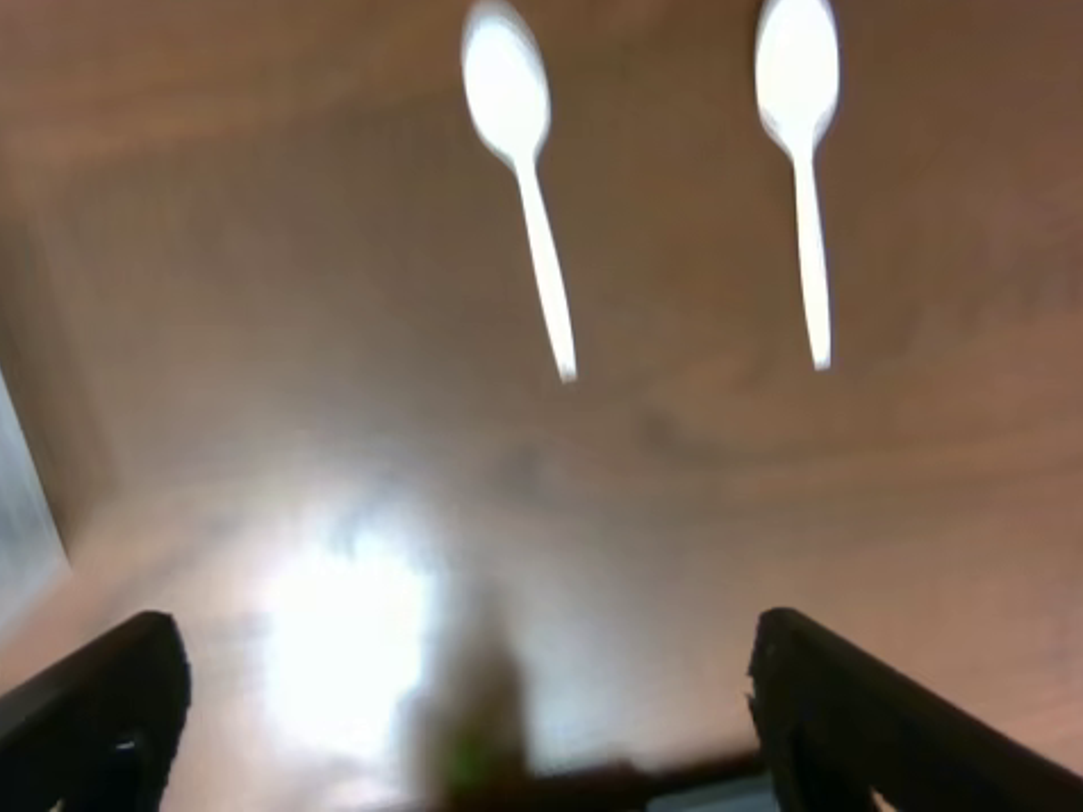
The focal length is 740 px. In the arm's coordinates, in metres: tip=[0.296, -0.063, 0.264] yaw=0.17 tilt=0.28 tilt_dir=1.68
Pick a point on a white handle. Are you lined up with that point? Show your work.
White handle: at (540, 233)
Where the gripper would land: (449, 386)
Offset right in the image ≈ 0.043 m
Offset up in the image ≈ 0.075 m
Image right, in the arm's axes = (cos(yaw), sin(yaw)) = (cos(0.17), sin(0.17)) = (0.986, 0.169)
Image up, in the arm's axes = (-sin(yaw), cos(yaw)) = (-0.169, 0.986)
Move = offset right * image right + offset up * image up = 0.043 * (0.986, 0.169) + 0.075 * (-0.169, 0.986) = (0.030, 0.081) m
Goal = tip + move = (0.296, -0.063) + (0.030, 0.081) = (0.326, 0.018) m
Distance to move = sqrt(0.030^2 + 0.081^2) = 0.086 m
Lined up (within 0.02 m)? 0.086 >= 0.02, so no
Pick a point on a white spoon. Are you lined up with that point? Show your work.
White spoon: at (503, 80)
Where the gripper would land: (449, 386)
Offset right in the image ≈ 0.025 m
Offset up in the image ≈ 0.144 m
Image right, in the arm's axes = (cos(yaw), sin(yaw)) = (cos(0.17), sin(0.17)) = (0.986, 0.169)
Image up, in the arm's axes = (-sin(yaw), cos(yaw)) = (-0.169, 0.986)
Move = offset right * image right + offset up * image up = 0.025 * (0.986, 0.169) + 0.144 * (-0.169, 0.986) = (0.000, 0.146) m
Goal = tip + move = (0.296, -0.063) + (0.000, 0.146) = (0.296, 0.083) m
Distance to move = sqrt(0.000^2 + 0.146^2) = 0.146 m
Lined up (within 0.02 m)? 0.146 >= 0.02, so no
